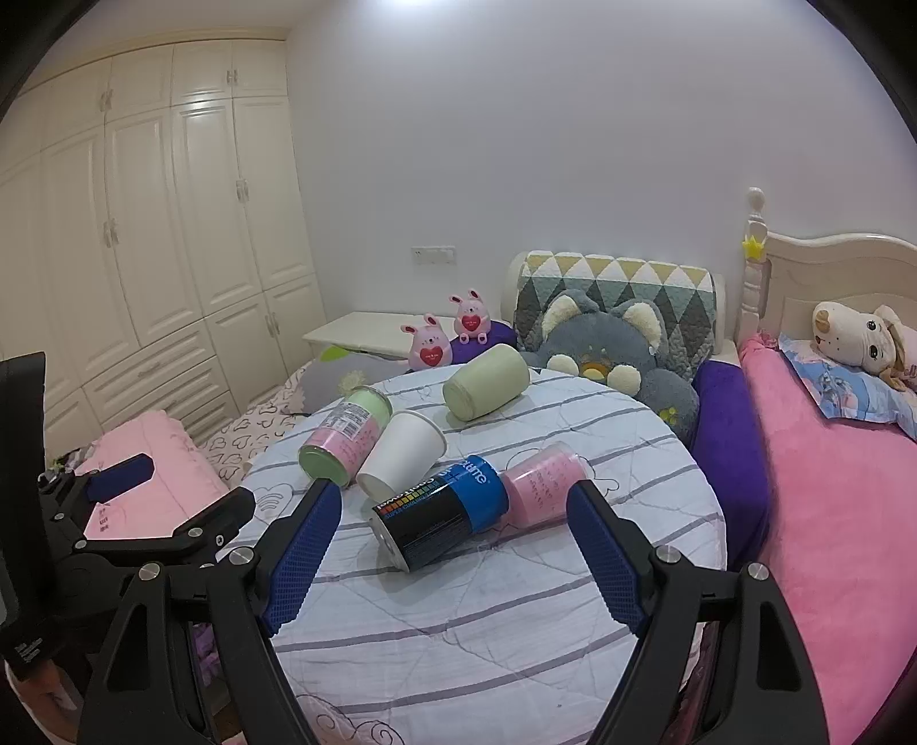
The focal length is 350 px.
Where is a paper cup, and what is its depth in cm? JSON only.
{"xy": [412, 443], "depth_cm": 35.7}
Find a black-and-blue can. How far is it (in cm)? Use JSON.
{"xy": [463, 500], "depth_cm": 28.1}
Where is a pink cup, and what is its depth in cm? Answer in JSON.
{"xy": [536, 485], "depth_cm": 28.7}
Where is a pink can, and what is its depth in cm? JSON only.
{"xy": [336, 451], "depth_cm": 35.7}
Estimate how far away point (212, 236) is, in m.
1.418
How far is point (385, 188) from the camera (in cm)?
145.9
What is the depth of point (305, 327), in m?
2.072
